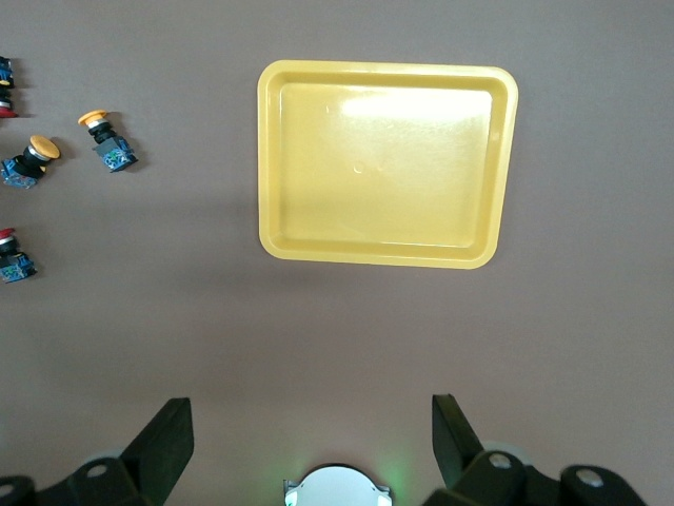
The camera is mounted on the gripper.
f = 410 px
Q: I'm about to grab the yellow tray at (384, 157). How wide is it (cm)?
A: 32.5
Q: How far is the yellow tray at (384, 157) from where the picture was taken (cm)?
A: 56.2
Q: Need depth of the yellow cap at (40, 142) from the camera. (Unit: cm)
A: 56.1
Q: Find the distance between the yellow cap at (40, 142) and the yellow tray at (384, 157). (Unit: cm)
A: 47.8
